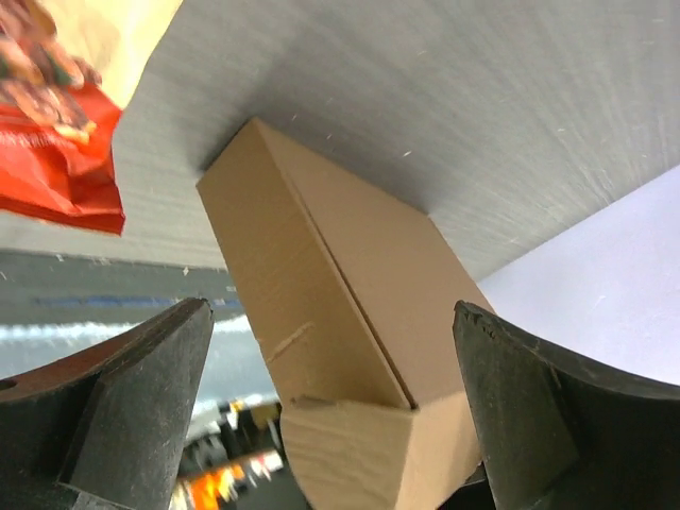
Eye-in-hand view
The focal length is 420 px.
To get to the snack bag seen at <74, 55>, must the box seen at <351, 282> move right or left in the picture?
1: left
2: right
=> 1
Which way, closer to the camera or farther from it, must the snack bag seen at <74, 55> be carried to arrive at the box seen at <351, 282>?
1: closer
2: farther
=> 2
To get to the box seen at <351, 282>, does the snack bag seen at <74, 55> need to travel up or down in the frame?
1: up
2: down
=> 2
